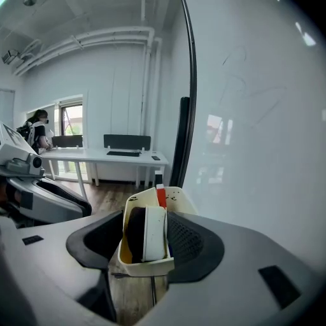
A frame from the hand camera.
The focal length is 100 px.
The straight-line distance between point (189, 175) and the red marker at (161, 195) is 5.6 cm.
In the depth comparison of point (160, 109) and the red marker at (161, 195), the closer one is the red marker at (161, 195).
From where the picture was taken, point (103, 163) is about 100.6 cm away.
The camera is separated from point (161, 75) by 136.3 cm.
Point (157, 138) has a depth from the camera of 169.4 cm.
